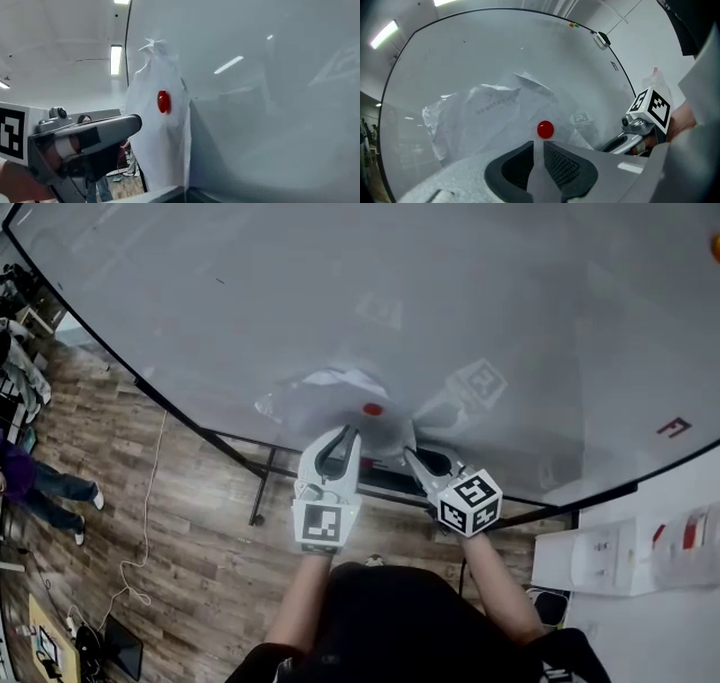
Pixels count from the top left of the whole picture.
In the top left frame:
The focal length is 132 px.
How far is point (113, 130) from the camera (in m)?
0.155
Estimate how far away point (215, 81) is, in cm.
8.7
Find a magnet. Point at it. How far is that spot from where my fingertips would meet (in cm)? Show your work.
Where the fingertips would meet: at (179, 182), depth ~ 10.7 cm
Magnet: at (162, 101), depth ~ 16.7 cm
Ahead = object depth - fingertip depth = 16.7 - 10.7 = 6.0 cm
Right of the fingertips ~ -2.5 cm
Down from the fingertips ~ -7.6 cm
Distance = sqrt(ahead**2 + right**2 + down**2) = sqrt(6.0**2 + (-2.5)**2 + (-7.6)**2) = 10.0 cm
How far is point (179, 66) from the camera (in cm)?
13.0
